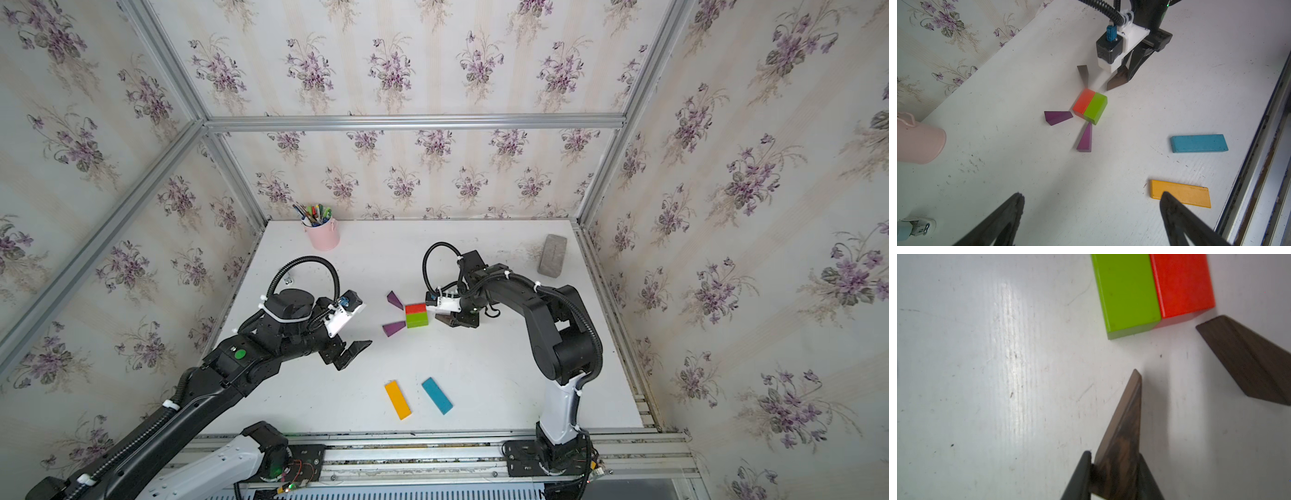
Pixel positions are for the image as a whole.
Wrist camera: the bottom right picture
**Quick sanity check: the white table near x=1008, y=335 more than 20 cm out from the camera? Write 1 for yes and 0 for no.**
0

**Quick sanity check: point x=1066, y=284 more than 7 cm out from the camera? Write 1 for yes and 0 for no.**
1

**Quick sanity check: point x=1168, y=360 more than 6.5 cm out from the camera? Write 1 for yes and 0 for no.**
1

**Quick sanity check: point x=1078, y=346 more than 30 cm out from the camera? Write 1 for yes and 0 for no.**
0

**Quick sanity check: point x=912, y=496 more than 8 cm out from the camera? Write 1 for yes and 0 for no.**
1

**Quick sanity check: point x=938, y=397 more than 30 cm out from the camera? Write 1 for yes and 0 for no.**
0

